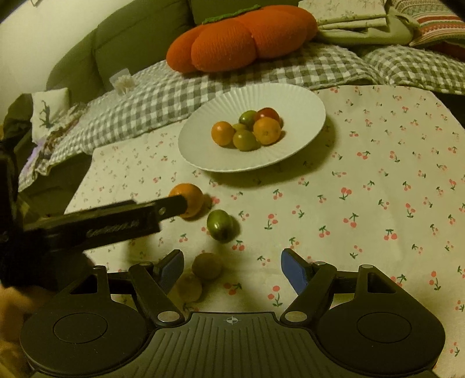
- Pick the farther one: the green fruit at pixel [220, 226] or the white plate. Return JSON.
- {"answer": "white plate"}
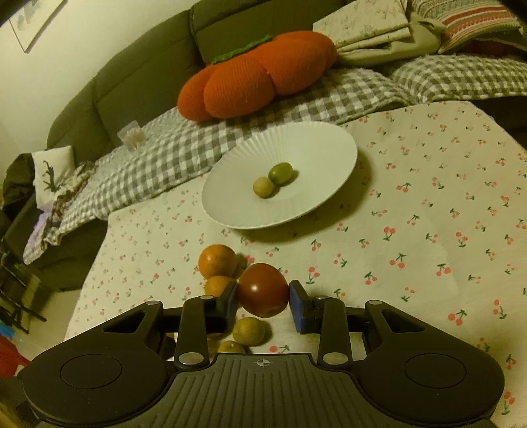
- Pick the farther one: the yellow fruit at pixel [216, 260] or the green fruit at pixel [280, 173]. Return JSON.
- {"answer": "green fruit"}
